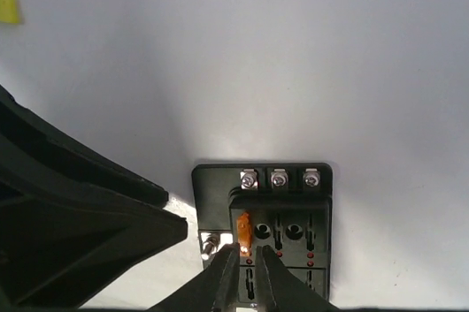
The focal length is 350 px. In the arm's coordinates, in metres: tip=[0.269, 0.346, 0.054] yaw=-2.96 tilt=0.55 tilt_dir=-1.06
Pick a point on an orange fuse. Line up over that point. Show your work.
Orange fuse: pixel (243, 222)
Going straight down, the gripper lands at: (247, 236)
Offset right in the picture ~ -0.002 m
Offset up in the picture ~ 0.007 m
Picture right, in the arm's axes = (cos(yaw), sin(yaw)) = (cos(-2.96), sin(-2.96)) = (-0.984, -0.181)
Picture up, in the arm's axes = (-sin(yaw), cos(yaw)) = (0.181, -0.984)
Move = offset right * picture right + offset up * picture up = -0.002 * (-0.984, -0.181) + 0.007 * (0.181, -0.984) = (0.003, -0.007) m
New position = tip + move = (0.269, 0.346) + (0.003, -0.007) = (0.272, 0.339) m
Length of the move = sqrt(0.003**2 + (-0.007)**2) = 0.008 m
Lined up before moving (within 0.02 m)? 0.008 < 0.02, so yes
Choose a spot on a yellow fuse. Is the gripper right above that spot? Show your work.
Yellow fuse: pixel (1, 14)
Going straight down, the gripper lands at: (247, 236)
Offset right in the picture ~ -0.128 m
Offset up in the picture ~ 0.100 m
Picture right, in the arm's axes = (cos(yaw), sin(yaw)) = (cos(-2.96), sin(-2.96)) = (-0.984, -0.181)
Picture up, in the arm's axes = (-sin(yaw), cos(yaw)) = (0.181, -0.984)
Move = offset right * picture right + offset up * picture up = -0.128 * (-0.984, -0.181) + 0.100 * (0.181, -0.984) = (0.144, -0.075) m
New position = tip + move = (0.269, 0.346) + (0.144, -0.075) = (0.413, 0.271) m
Length of the move = sqrt(0.144**2 + (-0.075)**2) = 0.162 m
Lined up (within 0.02 m)? 0.162 >= 0.02, so no
